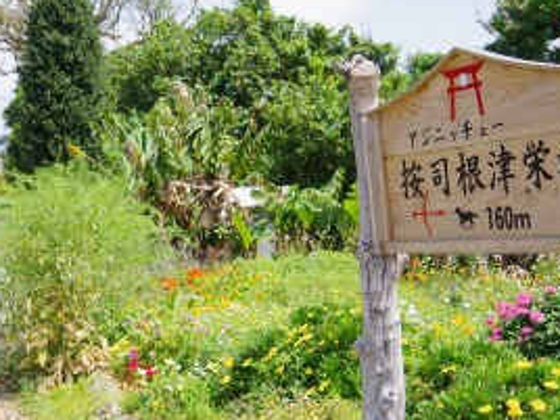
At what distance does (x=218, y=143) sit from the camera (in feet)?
49.2

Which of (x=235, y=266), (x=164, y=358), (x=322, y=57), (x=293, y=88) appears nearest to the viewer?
(x=164, y=358)

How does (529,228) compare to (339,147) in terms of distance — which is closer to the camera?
(529,228)

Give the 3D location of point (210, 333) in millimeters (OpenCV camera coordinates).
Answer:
(-637, 1117, 8018)

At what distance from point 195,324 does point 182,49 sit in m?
20.2

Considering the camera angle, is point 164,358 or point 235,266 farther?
point 235,266

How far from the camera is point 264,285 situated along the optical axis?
10525 millimetres

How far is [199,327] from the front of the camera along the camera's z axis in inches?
325

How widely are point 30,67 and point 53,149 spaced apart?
7.00 feet

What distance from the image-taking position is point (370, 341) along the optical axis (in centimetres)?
475

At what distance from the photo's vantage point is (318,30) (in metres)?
26.3

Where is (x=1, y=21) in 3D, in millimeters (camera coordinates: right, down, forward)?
(-12193, -8269, 38079)

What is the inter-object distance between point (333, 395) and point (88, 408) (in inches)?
85.5

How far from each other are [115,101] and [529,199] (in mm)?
26469

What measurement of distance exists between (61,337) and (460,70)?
4.78m

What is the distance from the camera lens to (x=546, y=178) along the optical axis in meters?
3.86

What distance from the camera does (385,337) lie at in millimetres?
4743

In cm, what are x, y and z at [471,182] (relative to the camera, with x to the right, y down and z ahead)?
(86, -12, 426)

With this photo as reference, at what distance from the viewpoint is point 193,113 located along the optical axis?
15760 mm

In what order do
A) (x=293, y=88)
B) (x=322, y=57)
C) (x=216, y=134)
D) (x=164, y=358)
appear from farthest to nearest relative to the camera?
(x=322, y=57)
(x=293, y=88)
(x=216, y=134)
(x=164, y=358)

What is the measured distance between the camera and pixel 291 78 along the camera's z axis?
25.9m

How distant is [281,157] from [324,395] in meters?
13.1

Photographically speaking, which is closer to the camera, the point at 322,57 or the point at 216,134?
the point at 216,134
